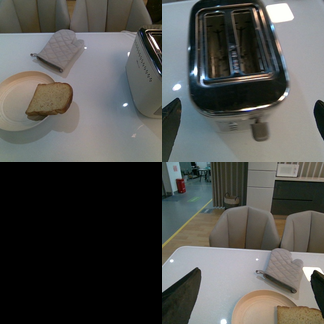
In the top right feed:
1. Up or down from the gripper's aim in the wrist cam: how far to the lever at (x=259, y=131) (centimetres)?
down: 13.9
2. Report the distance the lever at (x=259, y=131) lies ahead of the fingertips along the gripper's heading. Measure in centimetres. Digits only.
9.1
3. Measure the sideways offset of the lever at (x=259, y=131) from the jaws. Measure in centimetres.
right: 3.1
